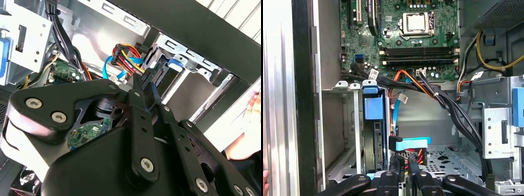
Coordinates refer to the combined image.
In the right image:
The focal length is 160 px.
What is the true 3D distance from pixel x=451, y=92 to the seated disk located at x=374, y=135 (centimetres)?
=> about 21.6 cm
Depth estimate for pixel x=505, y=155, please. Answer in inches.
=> about 7.6 in
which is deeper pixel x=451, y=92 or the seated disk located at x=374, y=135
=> pixel x=451, y=92
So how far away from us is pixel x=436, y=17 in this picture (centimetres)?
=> about 33.5 cm
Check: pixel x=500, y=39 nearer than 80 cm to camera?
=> yes
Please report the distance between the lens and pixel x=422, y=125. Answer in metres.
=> about 0.356 m
